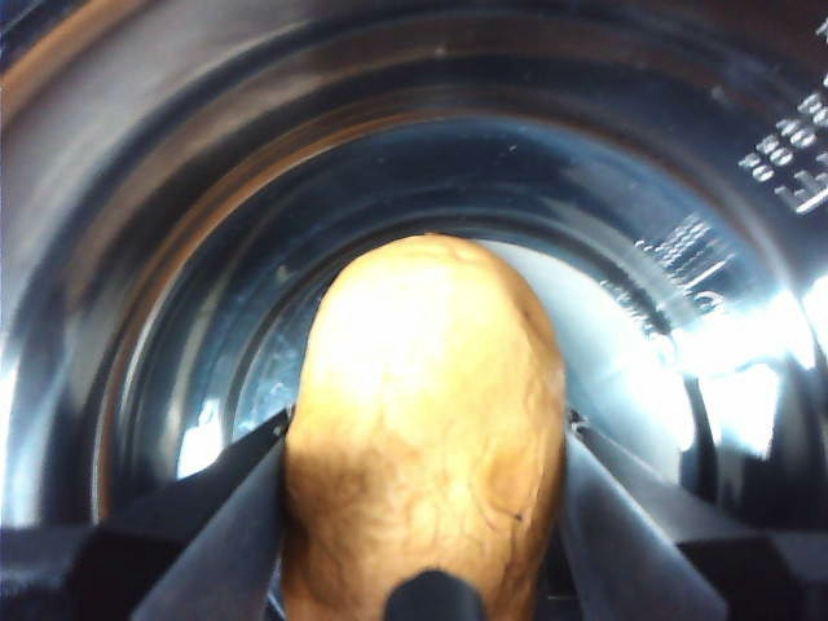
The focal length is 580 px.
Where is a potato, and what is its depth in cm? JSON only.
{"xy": [423, 452], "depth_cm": 9.3}
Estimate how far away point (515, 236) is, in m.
0.183
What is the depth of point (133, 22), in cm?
11.2
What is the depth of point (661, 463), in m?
0.160
